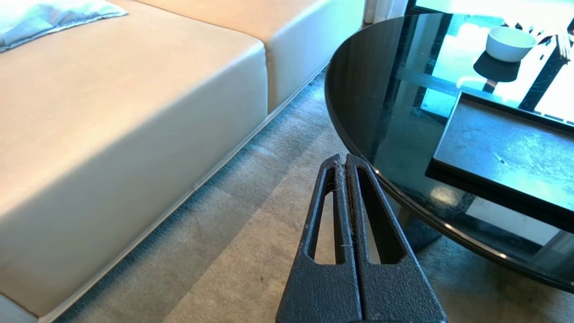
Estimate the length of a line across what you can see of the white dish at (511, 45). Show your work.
Actual size ≈ 10.4 cm
Edges: (487, 40), (530, 49)
Size in the image = √((530 − 487)² + (49 − 40)²) = 44 px
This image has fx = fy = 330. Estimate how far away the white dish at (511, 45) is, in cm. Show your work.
Depth = focal length × actual size ÷ size in the image = 330 × 10.4 ÷ 44 = 78.0 cm
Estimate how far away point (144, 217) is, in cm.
75.4
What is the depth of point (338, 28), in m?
1.375
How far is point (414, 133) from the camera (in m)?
0.614
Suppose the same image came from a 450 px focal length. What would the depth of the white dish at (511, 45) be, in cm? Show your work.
Depth = focal length × actual size ÷ size in the image = 450 × 10.4 ÷ 44 = 106.4 cm
